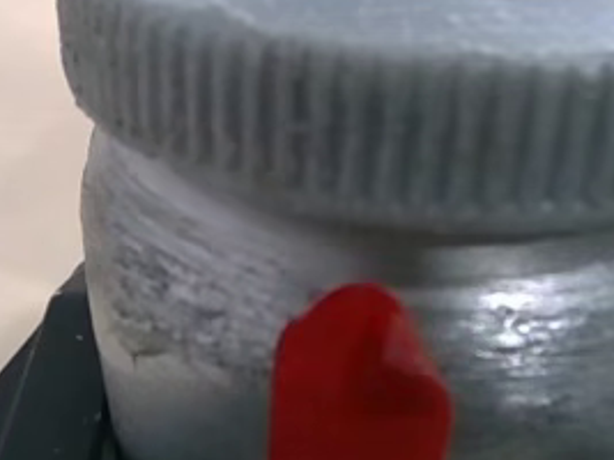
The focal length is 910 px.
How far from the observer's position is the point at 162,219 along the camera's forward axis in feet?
0.19

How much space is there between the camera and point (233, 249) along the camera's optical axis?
0.185 feet

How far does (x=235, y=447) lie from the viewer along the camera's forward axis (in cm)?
5.8

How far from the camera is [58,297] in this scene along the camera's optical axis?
0.08 m

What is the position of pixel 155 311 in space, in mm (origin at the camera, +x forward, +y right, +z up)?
(59, -10, -5)

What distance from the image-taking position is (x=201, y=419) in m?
0.06

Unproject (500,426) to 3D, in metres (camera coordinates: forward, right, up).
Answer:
(0.056, 0.012, -0.012)

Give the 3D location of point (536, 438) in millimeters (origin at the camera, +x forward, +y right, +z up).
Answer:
(56, 14, -13)

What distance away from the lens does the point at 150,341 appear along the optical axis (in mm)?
60

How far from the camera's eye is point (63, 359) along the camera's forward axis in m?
0.07

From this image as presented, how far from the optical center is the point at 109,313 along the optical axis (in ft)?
0.20

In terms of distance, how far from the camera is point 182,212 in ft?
0.19
